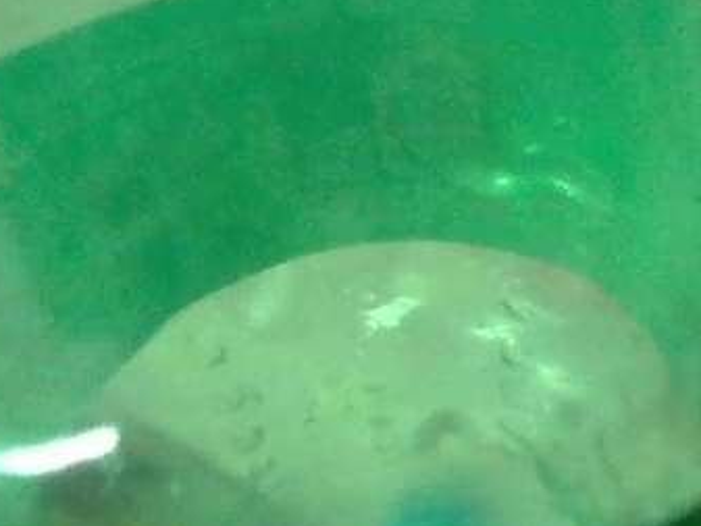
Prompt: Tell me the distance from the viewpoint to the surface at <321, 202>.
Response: 16.4 cm.

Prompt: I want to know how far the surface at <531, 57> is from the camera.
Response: 16.5 cm.

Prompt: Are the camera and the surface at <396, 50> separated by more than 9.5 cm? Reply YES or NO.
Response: YES.

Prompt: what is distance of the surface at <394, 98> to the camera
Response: 16.8 cm.

